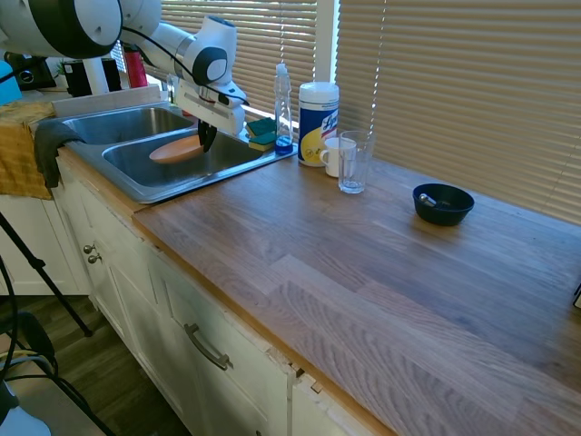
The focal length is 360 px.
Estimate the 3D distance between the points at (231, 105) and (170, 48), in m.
0.181
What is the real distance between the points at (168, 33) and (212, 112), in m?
0.213
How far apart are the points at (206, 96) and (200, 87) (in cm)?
2.5
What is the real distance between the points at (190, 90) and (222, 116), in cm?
11.1
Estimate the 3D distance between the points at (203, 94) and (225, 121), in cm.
8.0
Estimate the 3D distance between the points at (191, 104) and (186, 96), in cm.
2.3
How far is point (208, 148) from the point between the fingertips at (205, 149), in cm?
1.3
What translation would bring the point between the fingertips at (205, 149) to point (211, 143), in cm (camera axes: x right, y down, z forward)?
1.9, -1.4, -1.7
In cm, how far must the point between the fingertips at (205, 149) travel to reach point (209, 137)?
5.3
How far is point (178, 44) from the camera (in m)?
0.735
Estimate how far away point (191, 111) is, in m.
0.948
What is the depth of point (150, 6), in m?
0.526
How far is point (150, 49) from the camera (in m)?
0.749
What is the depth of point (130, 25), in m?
0.527
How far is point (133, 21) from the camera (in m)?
0.522
